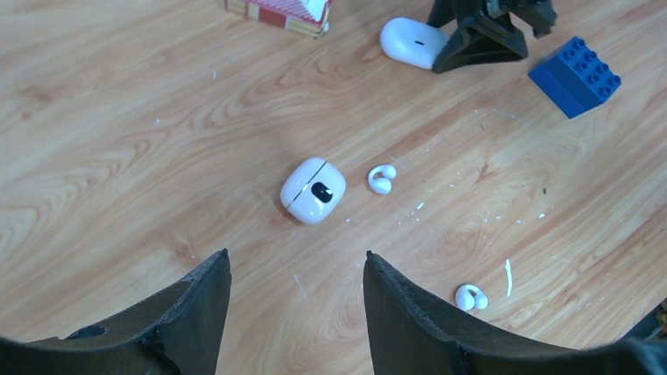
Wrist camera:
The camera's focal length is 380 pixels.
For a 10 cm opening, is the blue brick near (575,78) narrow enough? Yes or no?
Yes.
